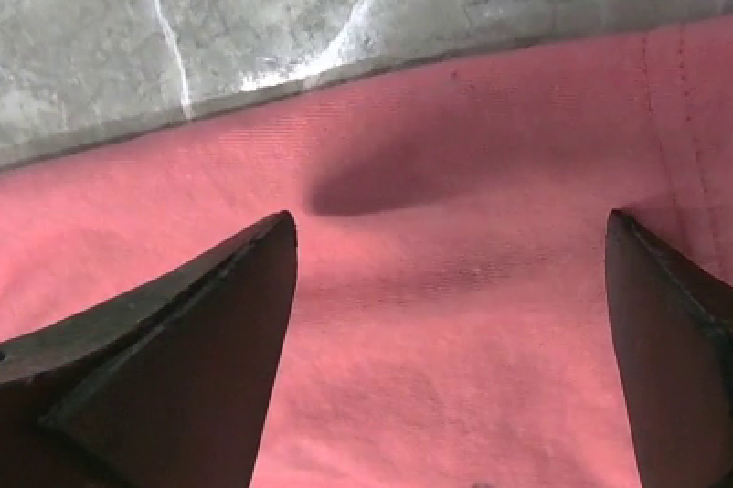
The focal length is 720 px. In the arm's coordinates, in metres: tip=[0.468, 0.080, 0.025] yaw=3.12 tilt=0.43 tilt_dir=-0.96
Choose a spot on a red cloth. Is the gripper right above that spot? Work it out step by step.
Red cloth: pixel (448, 432)
Going straight down, the gripper lands at: (458, 208)
Gap right in the image ~ -0.002 m
Gap up in the image ~ -0.071 m
Image right, in the arm's axes = (cos(yaw), sin(yaw)) = (cos(3.12), sin(3.12)) = (-1.000, 0.022)
Image up, in the arm's axes = (-sin(yaw), cos(yaw)) = (-0.022, -1.000)
Move = gap right * image right + gap up * image up = -0.002 * (-1.000, 0.022) + (-0.071) * (-0.022, -1.000) = (0.004, 0.071) m
New position = tip + move = (0.468, 0.080) + (0.004, 0.071) = (0.472, 0.151) m
Distance to move = sqrt(0.004**2 + 0.071**2) = 0.071 m
Lined up (within 0.02 m)? 0.071 >= 0.02, so no
